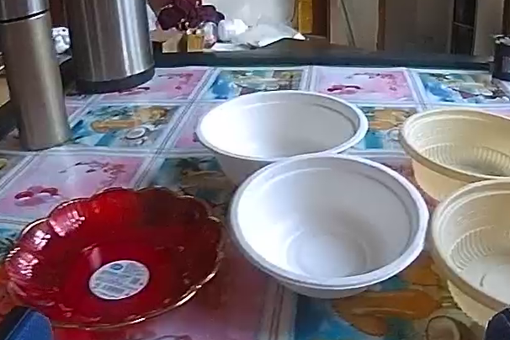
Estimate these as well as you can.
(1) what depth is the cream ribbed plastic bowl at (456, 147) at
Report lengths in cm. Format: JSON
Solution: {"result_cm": 49.6}
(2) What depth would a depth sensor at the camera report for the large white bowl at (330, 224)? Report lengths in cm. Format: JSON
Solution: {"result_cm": 39.1}
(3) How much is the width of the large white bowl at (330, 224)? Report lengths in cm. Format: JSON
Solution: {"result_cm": 12.8}
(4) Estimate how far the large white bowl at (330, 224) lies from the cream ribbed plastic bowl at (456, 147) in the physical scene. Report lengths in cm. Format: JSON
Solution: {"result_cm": 18.6}
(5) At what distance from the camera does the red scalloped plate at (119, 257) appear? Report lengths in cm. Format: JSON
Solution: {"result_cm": 38.3}
